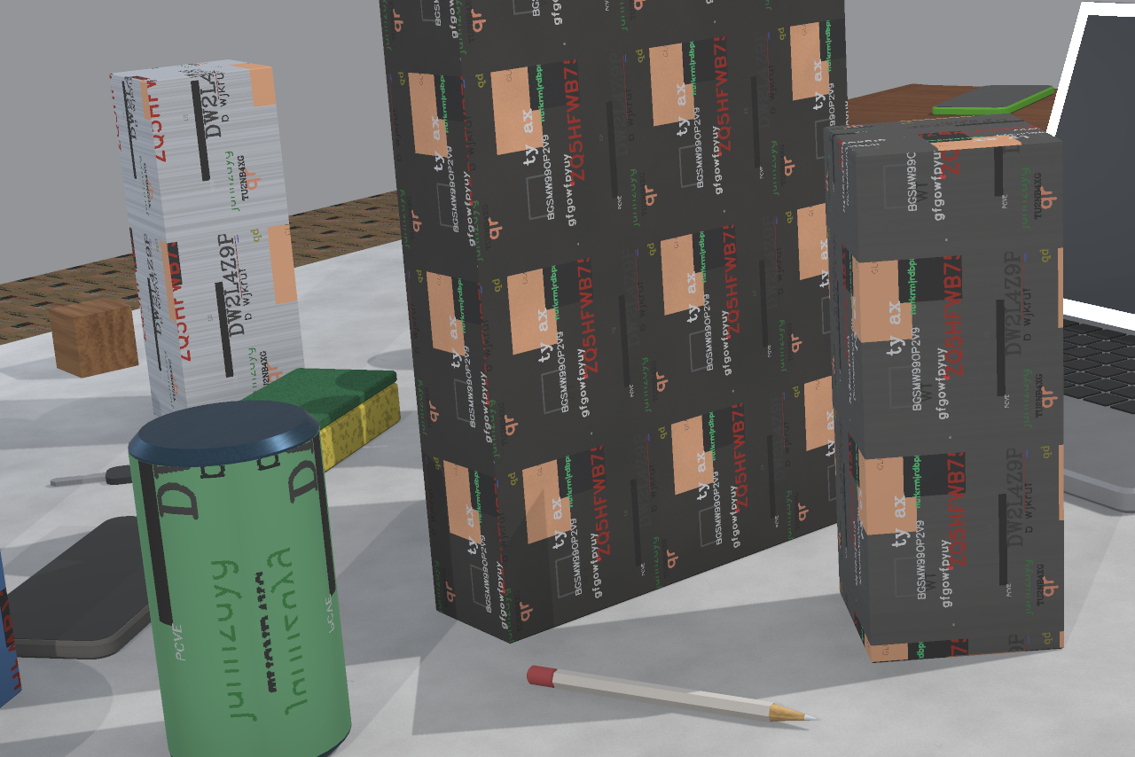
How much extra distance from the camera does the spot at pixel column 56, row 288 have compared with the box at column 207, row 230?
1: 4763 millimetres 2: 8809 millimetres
1

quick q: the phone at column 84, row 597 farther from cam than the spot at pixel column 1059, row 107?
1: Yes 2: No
2

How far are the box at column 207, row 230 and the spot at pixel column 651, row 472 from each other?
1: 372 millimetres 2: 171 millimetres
1

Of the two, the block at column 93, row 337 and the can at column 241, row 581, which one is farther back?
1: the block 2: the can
1

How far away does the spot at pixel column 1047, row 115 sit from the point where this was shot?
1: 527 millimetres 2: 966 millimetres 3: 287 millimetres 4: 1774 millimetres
4

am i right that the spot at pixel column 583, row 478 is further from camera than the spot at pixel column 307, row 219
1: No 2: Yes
1

